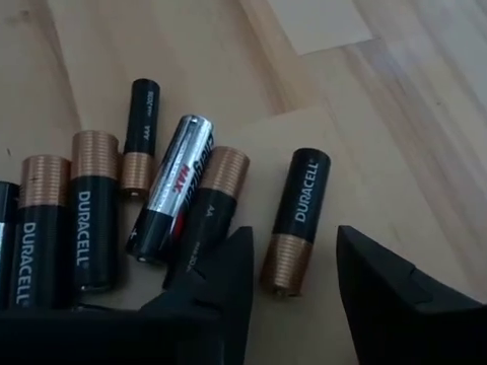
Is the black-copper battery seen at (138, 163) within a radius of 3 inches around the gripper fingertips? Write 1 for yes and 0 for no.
1
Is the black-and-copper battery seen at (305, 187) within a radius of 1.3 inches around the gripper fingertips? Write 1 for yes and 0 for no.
1
